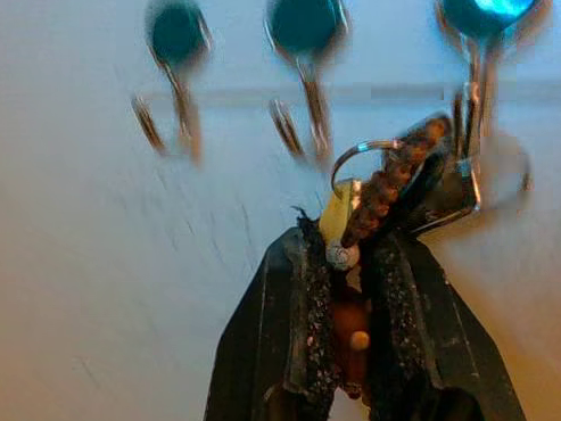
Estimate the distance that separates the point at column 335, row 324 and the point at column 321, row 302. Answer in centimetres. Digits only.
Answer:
1.0
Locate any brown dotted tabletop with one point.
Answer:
not in the image
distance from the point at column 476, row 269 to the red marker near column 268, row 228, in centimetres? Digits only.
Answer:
not found
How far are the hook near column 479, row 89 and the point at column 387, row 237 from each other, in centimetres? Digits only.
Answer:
3.7
